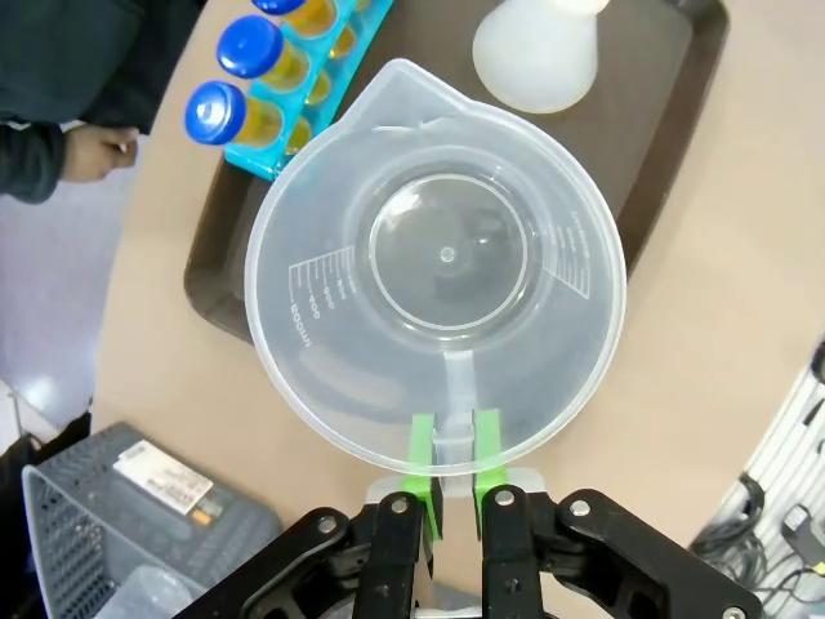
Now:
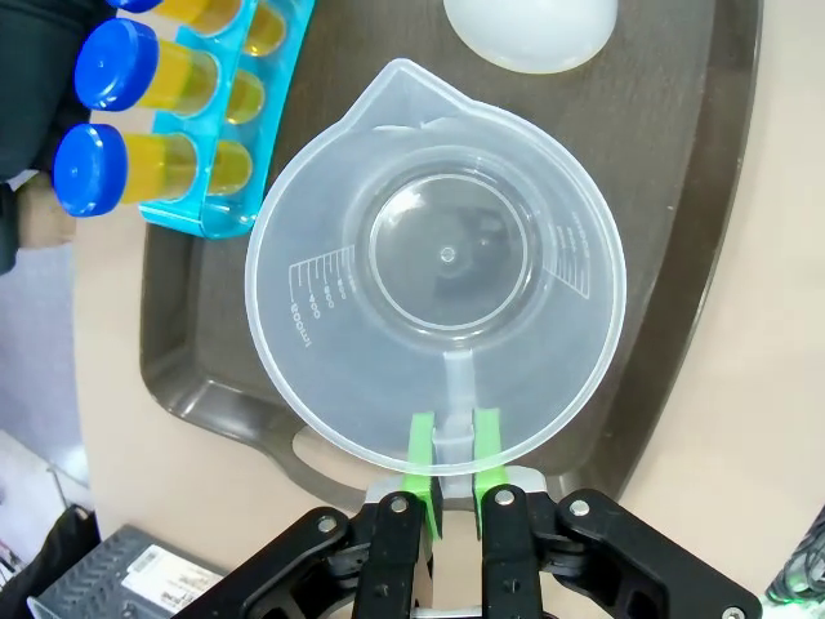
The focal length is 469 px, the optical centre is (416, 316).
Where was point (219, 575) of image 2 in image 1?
[199, 474]
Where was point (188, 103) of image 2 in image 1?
[282, 82]
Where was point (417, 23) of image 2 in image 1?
[450, 58]
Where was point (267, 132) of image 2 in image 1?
[326, 115]
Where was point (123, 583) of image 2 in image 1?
[114, 466]
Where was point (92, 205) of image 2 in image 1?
[216, 137]
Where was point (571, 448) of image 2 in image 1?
hidden
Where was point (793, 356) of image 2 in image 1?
[699, 357]
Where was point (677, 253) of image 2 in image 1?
hidden
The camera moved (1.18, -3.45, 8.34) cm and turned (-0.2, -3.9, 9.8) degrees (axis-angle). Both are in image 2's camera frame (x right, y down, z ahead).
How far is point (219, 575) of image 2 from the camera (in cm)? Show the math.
In image 1: (199, 474)
Lens distortion: too large to triangulate
Depth by eye ≈ 31.7 cm
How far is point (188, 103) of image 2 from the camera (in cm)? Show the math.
In image 1: (282, 82)
Lens distortion: too large to triangulate
Depth by eye ≈ 16.2 cm
